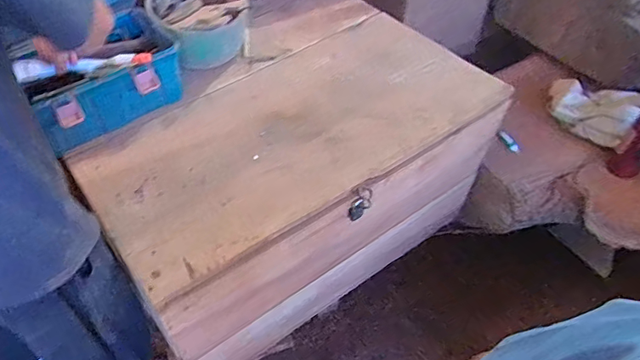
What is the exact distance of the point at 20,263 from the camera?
0.71m

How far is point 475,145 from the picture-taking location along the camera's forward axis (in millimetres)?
1390

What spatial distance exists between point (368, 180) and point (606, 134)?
2.859 feet

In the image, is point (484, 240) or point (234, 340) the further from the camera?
point (484, 240)

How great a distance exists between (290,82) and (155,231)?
57.7 centimetres

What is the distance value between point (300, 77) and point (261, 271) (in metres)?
0.56

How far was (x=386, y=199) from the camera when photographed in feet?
3.89

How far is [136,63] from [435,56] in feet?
2.49

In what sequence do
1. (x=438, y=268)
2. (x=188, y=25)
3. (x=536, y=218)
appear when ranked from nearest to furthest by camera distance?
(x=188, y=25) < (x=536, y=218) < (x=438, y=268)

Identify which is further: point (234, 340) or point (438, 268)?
point (438, 268)

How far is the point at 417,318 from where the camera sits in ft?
5.57

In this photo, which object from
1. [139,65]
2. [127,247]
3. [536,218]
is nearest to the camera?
[127,247]

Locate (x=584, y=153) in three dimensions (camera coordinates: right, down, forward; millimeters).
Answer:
(812, -78, 1634)

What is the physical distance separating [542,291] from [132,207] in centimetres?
145.6

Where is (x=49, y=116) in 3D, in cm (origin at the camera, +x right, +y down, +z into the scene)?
(-59.0, -14.0, 98.0)

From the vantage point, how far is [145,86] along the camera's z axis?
106.5 cm

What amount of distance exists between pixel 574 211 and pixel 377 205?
26.48 inches

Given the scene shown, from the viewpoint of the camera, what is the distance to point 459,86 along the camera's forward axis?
1.28 meters

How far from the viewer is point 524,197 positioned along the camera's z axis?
1.48m

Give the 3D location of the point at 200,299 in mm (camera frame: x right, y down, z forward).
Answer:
(-238, 235, 912)

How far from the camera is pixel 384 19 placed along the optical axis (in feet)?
4.66

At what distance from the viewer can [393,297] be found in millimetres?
1686

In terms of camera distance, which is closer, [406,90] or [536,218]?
[406,90]
